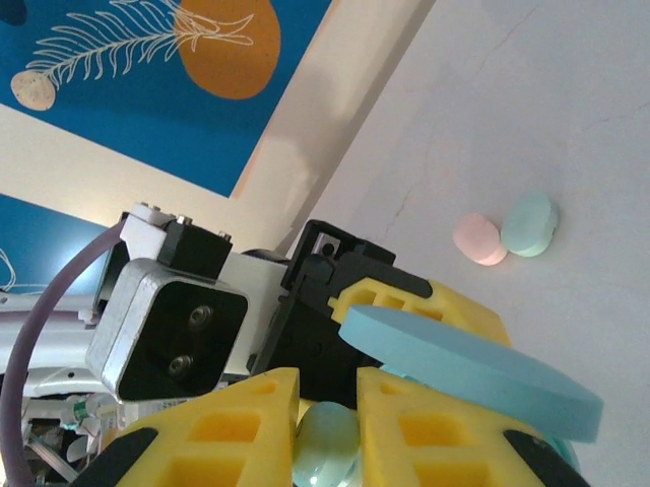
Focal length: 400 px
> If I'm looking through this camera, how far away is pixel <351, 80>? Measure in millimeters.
696
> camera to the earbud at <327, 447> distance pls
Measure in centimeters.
8.6
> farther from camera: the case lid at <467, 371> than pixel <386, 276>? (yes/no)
No.
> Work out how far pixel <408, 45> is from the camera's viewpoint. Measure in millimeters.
674
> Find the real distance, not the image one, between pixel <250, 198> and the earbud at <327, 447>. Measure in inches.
26.0
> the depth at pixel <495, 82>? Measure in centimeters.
47.5
